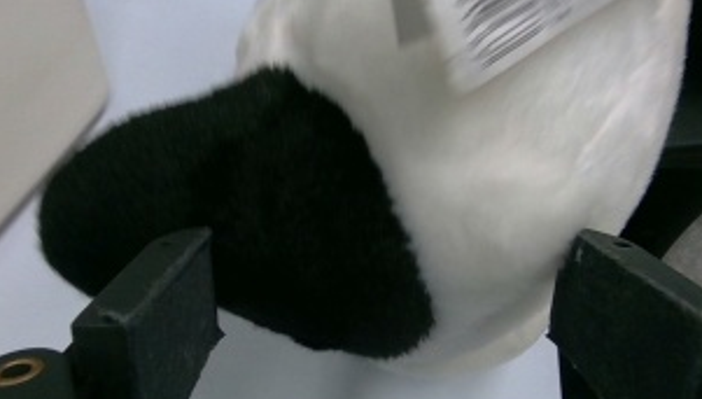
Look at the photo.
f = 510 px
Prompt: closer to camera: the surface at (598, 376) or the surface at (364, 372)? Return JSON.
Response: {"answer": "surface at (598, 376)"}

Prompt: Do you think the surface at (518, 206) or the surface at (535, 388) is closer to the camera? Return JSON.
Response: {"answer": "surface at (518, 206)"}

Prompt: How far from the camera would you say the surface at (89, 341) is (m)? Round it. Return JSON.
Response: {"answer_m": 0.06}

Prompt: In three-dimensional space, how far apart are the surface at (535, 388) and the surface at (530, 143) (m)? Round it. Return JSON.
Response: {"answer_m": 0.18}

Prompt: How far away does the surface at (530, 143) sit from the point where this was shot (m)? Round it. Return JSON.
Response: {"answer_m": 0.12}

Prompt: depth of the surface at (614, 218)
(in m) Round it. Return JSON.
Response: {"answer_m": 0.11}

